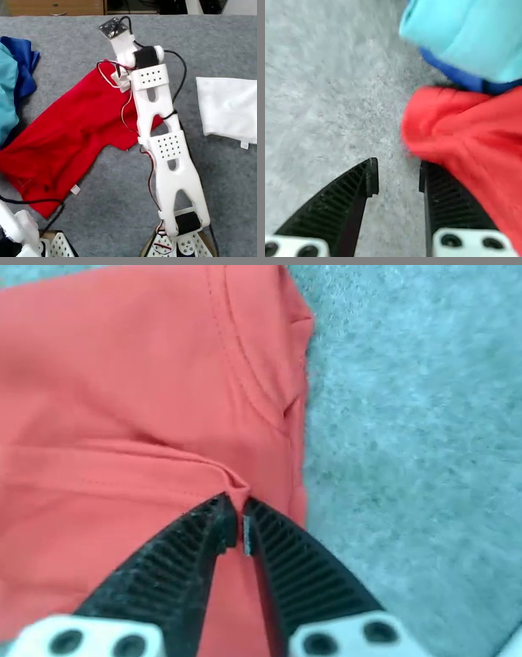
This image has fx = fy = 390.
Is the red shirt at pixel (122, 366) nearer the camera than the spot at (440, 498), or is it the reverse? Reply in plain English.
It looks like the red shirt at pixel (122, 366) is nearer.

Is the separation between the spot at (451, 297) and the camera under 3 in? Yes or no?
no

Quick one: depth of the spot at (64, 383)? Reply in plain English.
5.8 in or so.

Are the camera and the spot at (408, 562) separated by more than 3.1 in? Yes or no?
yes

